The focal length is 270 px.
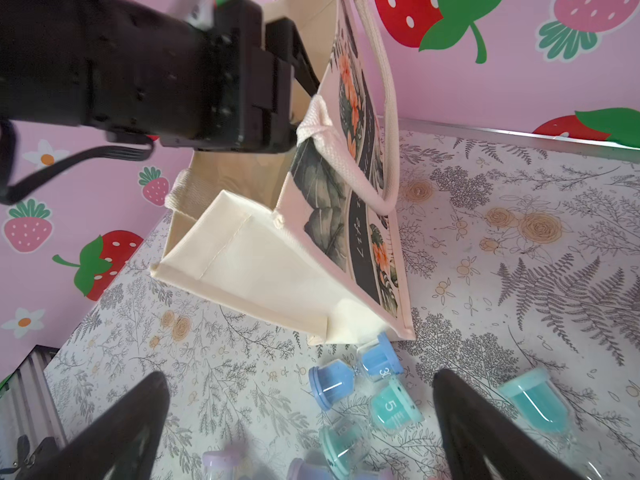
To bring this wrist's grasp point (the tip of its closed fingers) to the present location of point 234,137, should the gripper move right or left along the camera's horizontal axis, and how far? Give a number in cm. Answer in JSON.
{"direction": "left", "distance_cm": 3.5}

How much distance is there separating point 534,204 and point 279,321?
1.128 feet

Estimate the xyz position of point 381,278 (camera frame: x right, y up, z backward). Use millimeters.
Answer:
(63, -37, -290)

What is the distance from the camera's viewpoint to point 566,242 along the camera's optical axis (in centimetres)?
33.0

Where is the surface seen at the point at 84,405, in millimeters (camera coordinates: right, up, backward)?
(-403, -263, -431)

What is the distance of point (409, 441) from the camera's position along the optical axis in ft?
0.947

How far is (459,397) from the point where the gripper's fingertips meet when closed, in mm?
50

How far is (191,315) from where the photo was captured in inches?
17.62

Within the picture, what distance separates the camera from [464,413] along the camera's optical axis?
83mm

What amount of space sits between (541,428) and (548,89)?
36.9 centimetres

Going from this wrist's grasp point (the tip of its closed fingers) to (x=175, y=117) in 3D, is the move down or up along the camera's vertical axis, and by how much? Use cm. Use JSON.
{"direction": "up", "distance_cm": 10.3}

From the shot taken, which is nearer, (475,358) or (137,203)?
(475,358)

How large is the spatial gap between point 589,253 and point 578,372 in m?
0.122

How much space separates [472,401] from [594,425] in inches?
11.15

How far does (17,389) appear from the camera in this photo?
49.2 centimetres

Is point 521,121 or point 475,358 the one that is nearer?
point 475,358

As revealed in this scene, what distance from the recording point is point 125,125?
110 mm

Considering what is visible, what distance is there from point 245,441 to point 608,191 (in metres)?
0.517

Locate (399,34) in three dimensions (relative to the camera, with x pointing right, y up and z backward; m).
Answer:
(0.117, 0.287, -0.409)

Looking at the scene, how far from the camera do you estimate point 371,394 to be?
0.318m

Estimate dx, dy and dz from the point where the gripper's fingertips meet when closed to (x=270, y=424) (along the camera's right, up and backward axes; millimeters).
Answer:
(-56, -164, -238)

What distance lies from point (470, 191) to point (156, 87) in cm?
40.0

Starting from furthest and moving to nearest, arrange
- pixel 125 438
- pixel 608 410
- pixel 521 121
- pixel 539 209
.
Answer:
pixel 521 121 > pixel 539 209 > pixel 608 410 > pixel 125 438

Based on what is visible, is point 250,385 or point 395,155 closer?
point 395,155

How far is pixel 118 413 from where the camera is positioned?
0.070 metres

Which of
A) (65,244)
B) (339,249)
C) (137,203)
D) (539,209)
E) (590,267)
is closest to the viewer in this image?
(339,249)

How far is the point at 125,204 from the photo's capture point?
0.586 m
